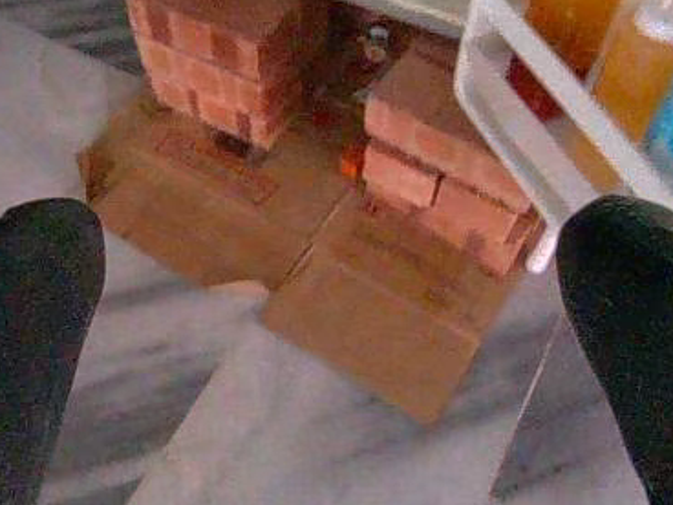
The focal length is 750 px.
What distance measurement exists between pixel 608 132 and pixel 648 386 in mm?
473

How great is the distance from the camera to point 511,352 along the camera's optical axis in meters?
0.889

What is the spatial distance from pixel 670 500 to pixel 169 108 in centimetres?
103.3

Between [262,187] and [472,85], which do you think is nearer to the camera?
[472,85]

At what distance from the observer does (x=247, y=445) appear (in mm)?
823

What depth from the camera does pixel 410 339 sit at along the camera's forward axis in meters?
0.888

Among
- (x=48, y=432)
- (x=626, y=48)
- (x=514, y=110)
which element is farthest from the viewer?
(x=514, y=110)

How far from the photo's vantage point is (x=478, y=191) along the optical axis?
0.838m

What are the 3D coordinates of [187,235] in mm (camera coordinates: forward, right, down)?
(946, -191, -22)

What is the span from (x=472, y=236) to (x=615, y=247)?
2.698 feet

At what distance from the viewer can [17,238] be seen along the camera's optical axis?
0.082 metres

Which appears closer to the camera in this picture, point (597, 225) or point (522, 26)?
point (597, 225)

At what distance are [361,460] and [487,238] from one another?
0.290 meters

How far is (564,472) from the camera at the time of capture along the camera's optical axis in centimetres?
82.2

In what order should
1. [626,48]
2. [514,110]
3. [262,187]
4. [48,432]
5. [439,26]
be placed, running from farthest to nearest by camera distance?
[262,187]
[439,26]
[514,110]
[626,48]
[48,432]

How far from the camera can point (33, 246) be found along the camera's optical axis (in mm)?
83

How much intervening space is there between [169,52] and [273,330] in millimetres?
389

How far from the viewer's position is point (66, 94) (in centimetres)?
108.0

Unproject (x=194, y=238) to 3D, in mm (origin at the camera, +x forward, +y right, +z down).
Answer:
(943, -181, -17)

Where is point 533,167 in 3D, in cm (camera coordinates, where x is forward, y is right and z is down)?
(61.4, 15.8, -6.9)

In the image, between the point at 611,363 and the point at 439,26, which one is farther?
the point at 439,26

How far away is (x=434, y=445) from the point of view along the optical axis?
0.833m

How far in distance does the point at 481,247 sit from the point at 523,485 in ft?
0.878
